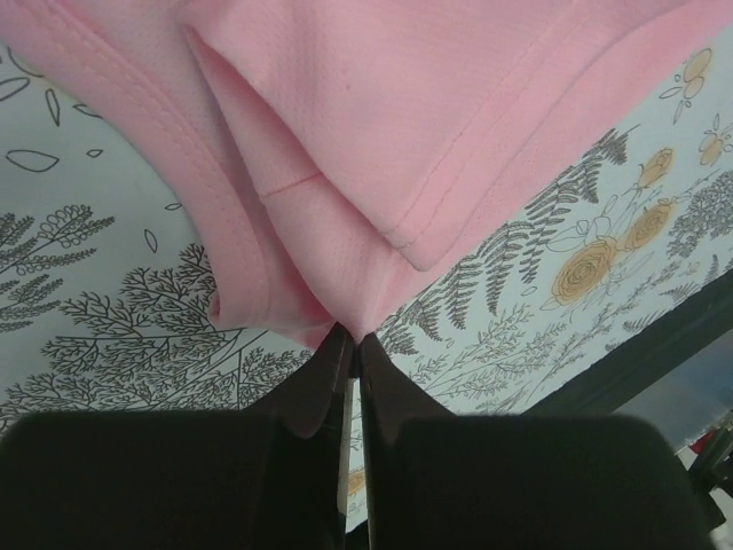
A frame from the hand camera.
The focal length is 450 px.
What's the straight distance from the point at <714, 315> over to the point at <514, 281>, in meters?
0.273 meters

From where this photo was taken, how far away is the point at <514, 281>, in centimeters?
20.6 centimeters

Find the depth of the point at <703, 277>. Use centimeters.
30.5 centimeters

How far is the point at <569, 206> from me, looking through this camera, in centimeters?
19.0 centimeters

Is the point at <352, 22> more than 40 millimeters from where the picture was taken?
yes

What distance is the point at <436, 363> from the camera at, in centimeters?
22.0 centimeters

